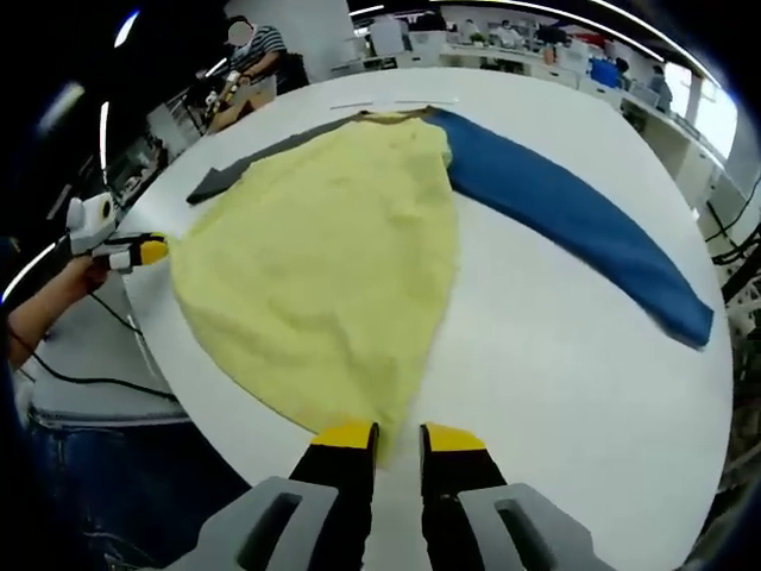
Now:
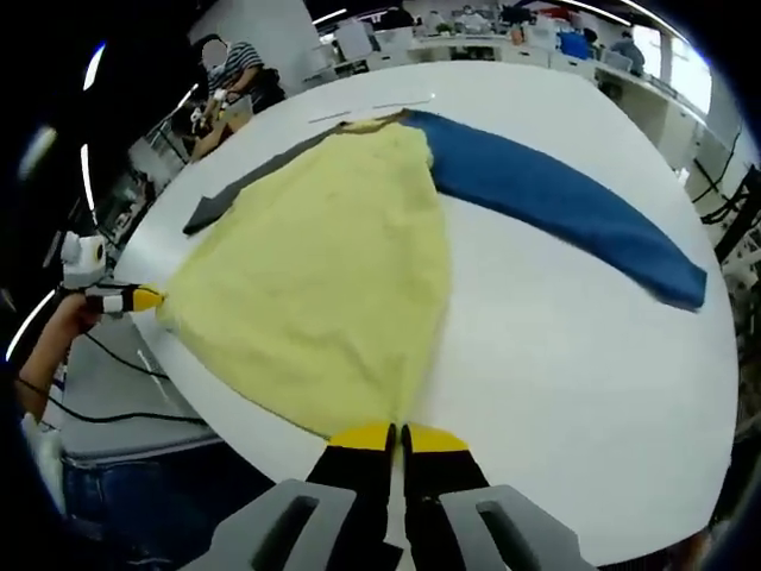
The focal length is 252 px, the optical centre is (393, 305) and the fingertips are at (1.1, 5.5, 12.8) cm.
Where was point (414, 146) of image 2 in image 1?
[433, 142]
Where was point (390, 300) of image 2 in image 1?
[387, 293]
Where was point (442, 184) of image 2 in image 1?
[458, 183]
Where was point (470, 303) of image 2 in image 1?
[473, 303]
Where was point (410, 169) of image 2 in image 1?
[427, 164]
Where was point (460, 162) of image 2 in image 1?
[479, 164]
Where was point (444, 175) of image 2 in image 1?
[461, 174]
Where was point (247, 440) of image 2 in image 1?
[219, 425]
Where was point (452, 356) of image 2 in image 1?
[449, 353]
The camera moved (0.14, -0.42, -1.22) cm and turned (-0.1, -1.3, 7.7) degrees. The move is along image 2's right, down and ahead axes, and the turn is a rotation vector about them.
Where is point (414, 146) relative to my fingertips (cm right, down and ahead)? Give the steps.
Same point in image 1: (433, 142)
Lens distortion: too large to triangulate
Estimated depth ≈ 24.9 cm
Right of the camera ≈ 2.4 cm
Down from the camera ≈ -18.4 cm
Offset = (right, down, depth) - fingertips = (2.4, -18.4, 24.9) - (1.1, 5.5, 12.8) = (1.3, -23.9, 12.1) cm
Between the fingers? no
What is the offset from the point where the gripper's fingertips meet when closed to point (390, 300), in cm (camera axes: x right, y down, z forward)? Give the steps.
Same point in image 1: (387, 293)
Lens distortion: small
With the camera's turn undone = (387, 293) rotated by (0.1, 1.3, -7.7) degrees = (391, 293)
Shift in y = 293 - 300 = -7 px, too small to triangulate
Estimated depth ≈ 16.9 cm
Right of the camera = (x - centre x) × depth / focal length = (390 - 393) × 16.9 / 252 = -0.2 cm
Down from the camera = (y - centre y) × depth / focal length = (300 - 305) × 16.9 / 252 = -0.3 cm
Offset = (right, down, depth) - fingertips = (-0.2, -0.3, 16.9) - (1.1, 5.5, 12.8) = (-1.3, -5.8, 4.1) cm
Between the fingers? no
